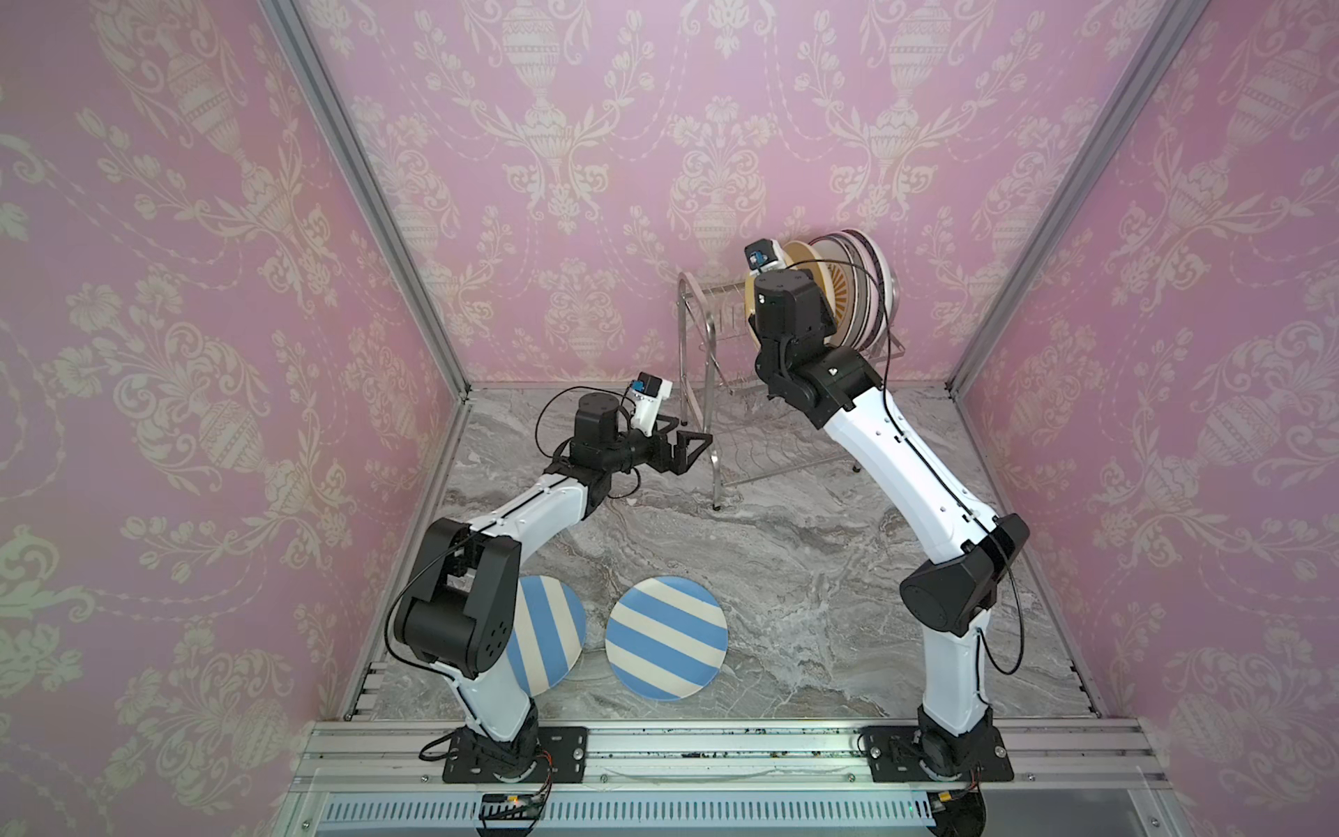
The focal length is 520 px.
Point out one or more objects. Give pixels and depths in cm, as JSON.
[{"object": "aluminium base rail frame", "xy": [693, 777], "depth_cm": 74.3}]
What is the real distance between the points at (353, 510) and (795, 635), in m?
0.779
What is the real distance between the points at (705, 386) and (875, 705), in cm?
56.4
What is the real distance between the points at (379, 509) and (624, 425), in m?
0.504
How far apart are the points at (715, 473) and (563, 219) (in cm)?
54.6
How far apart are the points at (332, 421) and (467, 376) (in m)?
0.448
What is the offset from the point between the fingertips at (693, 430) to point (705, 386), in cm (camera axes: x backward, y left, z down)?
1.9, -1.9, -7.2
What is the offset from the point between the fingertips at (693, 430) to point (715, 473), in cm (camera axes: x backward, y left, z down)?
-6.5, -4.2, 7.8
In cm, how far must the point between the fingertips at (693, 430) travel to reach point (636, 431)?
11.6
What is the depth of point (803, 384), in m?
0.544
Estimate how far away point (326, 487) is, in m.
0.816
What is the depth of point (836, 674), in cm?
82.9
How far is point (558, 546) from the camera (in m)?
0.973
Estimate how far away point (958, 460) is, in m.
1.101
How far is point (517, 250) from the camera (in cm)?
100.4
